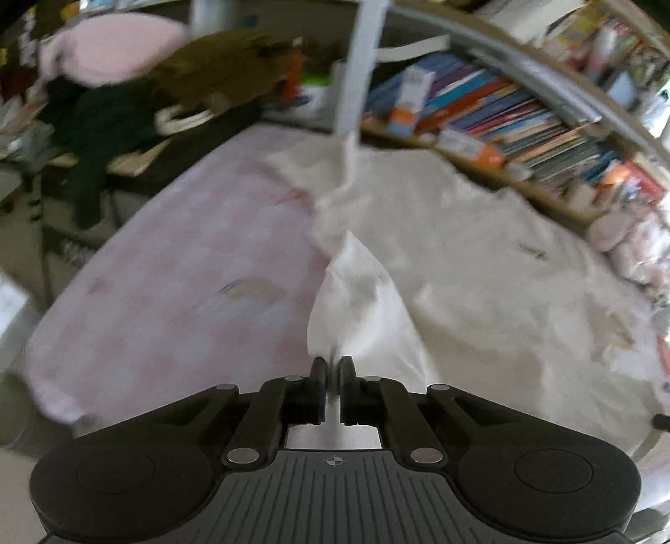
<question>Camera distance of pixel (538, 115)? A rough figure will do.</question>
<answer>19 in</answer>
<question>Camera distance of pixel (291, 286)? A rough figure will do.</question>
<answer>12 in</answer>
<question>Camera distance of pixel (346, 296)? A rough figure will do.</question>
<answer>7 in</answer>
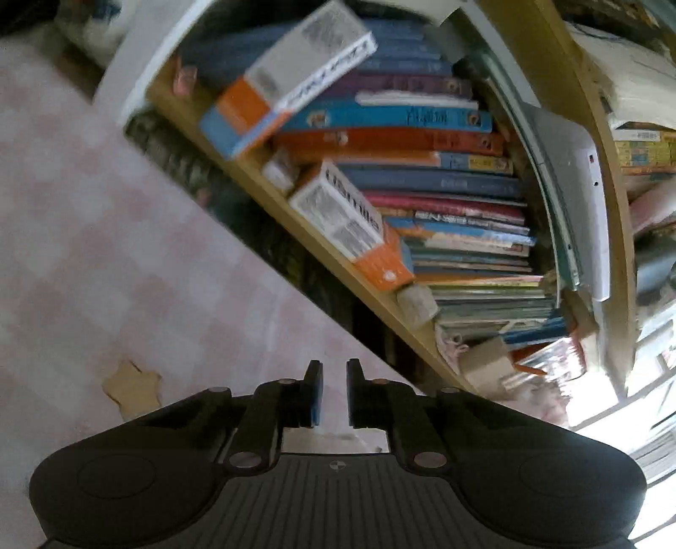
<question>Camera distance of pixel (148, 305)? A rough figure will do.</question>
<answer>6 in</answer>
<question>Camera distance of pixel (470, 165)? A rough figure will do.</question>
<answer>11 in</answer>
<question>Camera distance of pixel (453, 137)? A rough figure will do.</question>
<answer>11 in</answer>
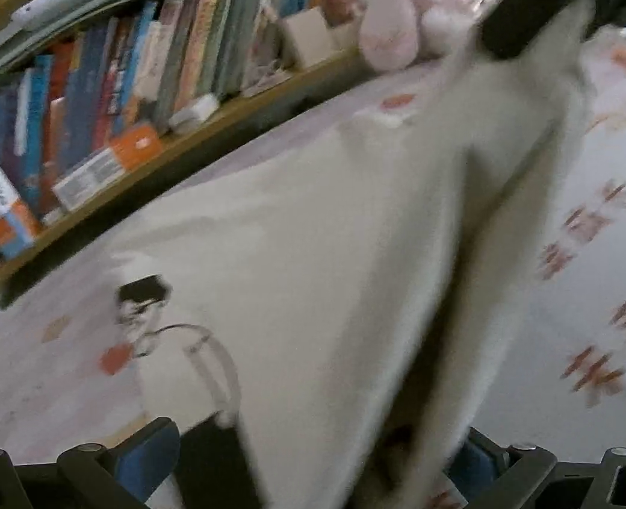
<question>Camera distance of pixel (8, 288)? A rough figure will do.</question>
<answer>21 in</answer>
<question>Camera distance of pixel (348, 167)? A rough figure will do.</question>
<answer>12 in</answer>
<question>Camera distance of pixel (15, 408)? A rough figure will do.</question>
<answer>12 in</answer>
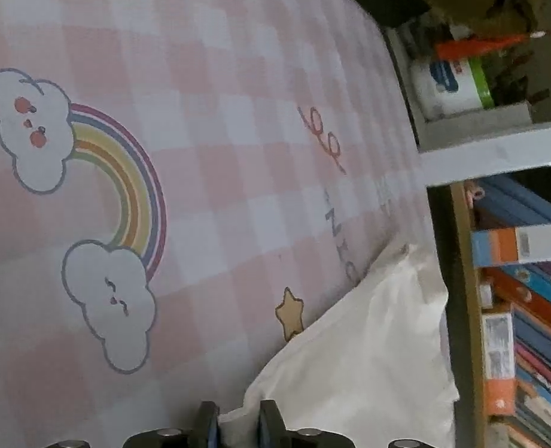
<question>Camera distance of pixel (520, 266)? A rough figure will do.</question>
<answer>21 in</answer>
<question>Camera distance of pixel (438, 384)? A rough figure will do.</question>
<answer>14 in</answer>
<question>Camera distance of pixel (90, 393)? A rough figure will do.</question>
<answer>5 in</answer>
